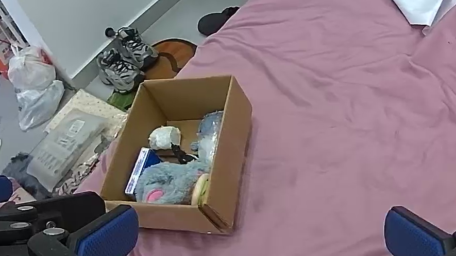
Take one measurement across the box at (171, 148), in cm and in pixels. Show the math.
True size ≈ 18.0 cm
Opposite edges: (117, 140), (244, 161)
Size in pixels = √((244 − 117)² + (161 − 140)²) = 129 px
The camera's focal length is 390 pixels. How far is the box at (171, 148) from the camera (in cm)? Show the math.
Depth = focal length × true size / size in pixels = 390 × 18.0 / 129 = 54.4 cm
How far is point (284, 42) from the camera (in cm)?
68.8
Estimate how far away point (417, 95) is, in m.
0.54
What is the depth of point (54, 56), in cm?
139.3
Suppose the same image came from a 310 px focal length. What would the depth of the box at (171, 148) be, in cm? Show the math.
Depth = focal length × true size / size in pixels = 310 × 18.0 / 129 = 43.3 cm
